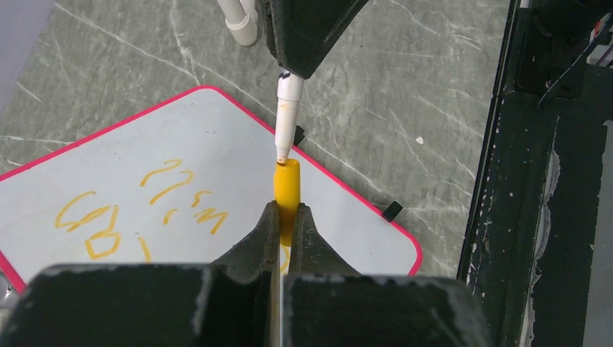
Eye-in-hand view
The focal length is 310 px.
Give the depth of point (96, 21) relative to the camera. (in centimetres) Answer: Somewhere near 50.5 centimetres.
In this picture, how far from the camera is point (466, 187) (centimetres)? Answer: Depth: 36.7 centimetres.
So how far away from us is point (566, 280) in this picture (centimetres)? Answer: Depth: 32.8 centimetres.
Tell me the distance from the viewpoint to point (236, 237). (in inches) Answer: It's 11.7 inches away.
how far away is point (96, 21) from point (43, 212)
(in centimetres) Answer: Estimated: 38.4 centimetres.
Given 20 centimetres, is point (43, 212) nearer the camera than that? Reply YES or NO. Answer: NO
